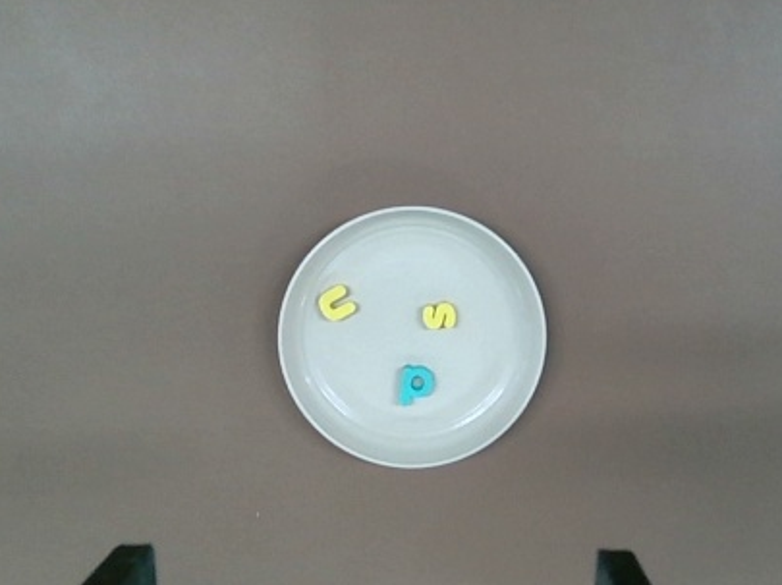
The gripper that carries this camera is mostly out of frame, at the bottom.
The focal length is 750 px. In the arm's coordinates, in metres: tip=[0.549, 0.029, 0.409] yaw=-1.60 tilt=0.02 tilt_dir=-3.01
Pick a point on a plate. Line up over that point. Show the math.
Plate: at (412, 331)
Where the gripper would land: (410, 301)
Gap right in the picture ≈ 0.002 m
Gap up in the picture ≈ -0.023 m
Picture right, in the arm's axes = (cos(yaw), sin(yaw)) = (cos(-1.60), sin(-1.60)) = (-0.029, -1.000)
Picture up, in the arm's axes = (-sin(yaw), cos(yaw)) = (1.000, -0.029)
Move = gap right × picture right + gap up × picture up = 0.002 × (-0.029, -1.000) + (-0.023) × (1.000, -0.029) = (-0.023, -0.001) m
Goal = tip + move = (0.549, 0.029) + (-0.023, -0.001) = (0.526, 0.028) m
Distance to move = √((-0.023)² + (-0.001)²) = 0.023 m
Already lined up (within 0.02 m)? 0.023 ≥ 0.02, so no
